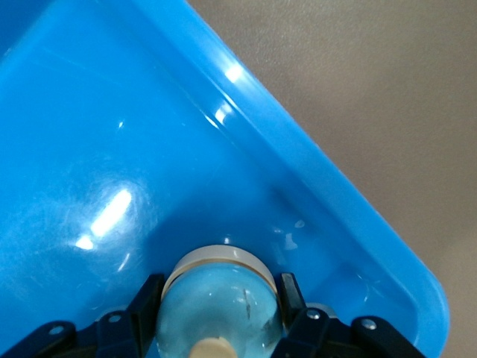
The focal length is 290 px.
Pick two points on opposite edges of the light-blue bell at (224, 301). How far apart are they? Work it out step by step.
True span ≈ 5.3 cm
Edges: (161, 301), (279, 301)
Apparent span = 279 - 161 = 118 px
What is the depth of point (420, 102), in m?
0.14
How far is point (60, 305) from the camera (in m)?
0.16
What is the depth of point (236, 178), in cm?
14.6
